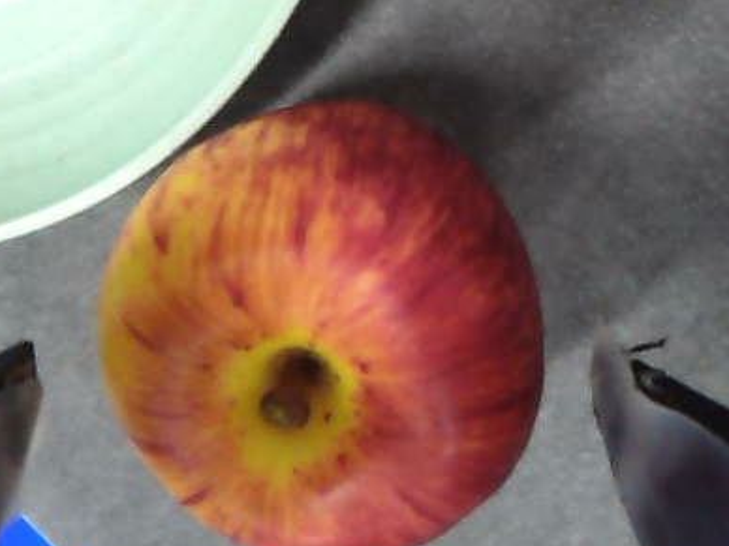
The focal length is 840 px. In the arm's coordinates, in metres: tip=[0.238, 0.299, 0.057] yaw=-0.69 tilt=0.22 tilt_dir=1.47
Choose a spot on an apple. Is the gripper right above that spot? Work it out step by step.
Apple: pixel (322, 327)
Going straight down, the gripper lands at: (322, 367)
Offset right in the picture ≈ 0.003 m
Offset up in the picture ≈ 0.013 m
Picture right, in the arm's axes = (cos(yaw), sin(yaw)) = (cos(-0.69), sin(-0.69)) = (0.771, -0.637)
Picture up, in the arm's axes = (-sin(yaw), cos(yaw)) = (0.637, 0.771)
Move = offset right · picture right + offset up · picture up = 0.003 · (0.771, -0.637) + 0.013 · (0.637, 0.771) = (0.011, 0.008) m
Goal = tip + move = (0.238, 0.299) + (0.011, 0.008) = (0.249, 0.307) m
Distance to move = √(0.011² + 0.008²) = 0.014 m
Lined up (within 0.02 m)? 0.014 < 0.02, so yes
